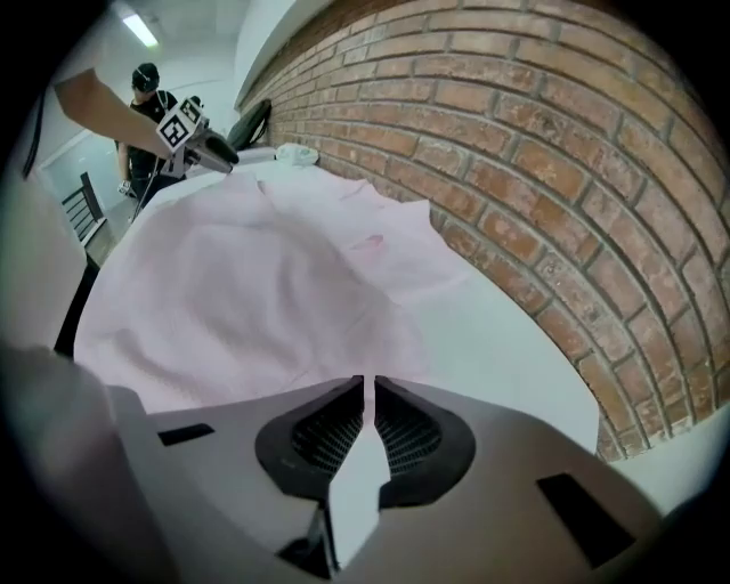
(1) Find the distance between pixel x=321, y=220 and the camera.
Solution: 25.5 cm
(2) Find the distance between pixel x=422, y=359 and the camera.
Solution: 15.1 cm
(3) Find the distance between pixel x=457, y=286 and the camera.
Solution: 22.8 cm
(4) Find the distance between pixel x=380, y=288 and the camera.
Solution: 18.7 cm
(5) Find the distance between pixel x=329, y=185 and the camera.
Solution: 38.9 cm
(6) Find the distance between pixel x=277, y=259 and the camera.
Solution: 16.8 cm
